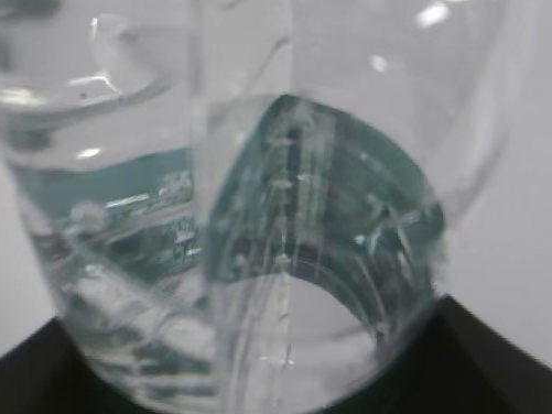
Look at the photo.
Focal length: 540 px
From the viewpoint of this photo, the spot at x=452, y=403 is 84 millimeters away.
The spot at x=0, y=175 is more remote from the camera than the spot at x=413, y=358 by 114 millimeters.
In this image, the depth of the spot at x=511, y=349 is roughly 85 millimeters.
The straight-line distance between the spot at x=511, y=349 and the spot at x=502, y=289 is 255 millimeters.
